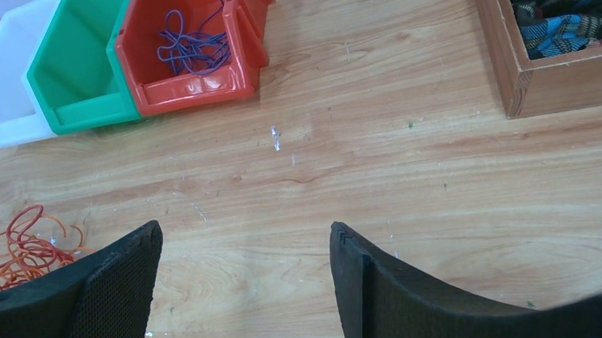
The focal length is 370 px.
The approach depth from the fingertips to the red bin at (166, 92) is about twenty centimetres.
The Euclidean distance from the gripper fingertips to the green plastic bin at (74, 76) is thirty-eight centimetres.
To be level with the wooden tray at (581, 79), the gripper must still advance ten centimetres.
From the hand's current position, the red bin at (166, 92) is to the left.
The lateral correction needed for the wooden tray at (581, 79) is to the right.
